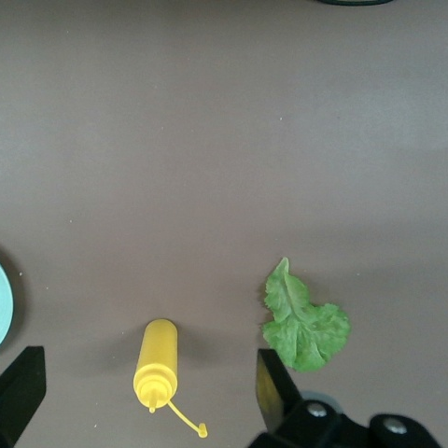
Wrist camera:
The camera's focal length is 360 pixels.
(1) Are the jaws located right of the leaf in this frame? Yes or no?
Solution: No
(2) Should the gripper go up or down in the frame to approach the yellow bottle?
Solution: down
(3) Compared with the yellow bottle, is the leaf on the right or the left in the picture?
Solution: right
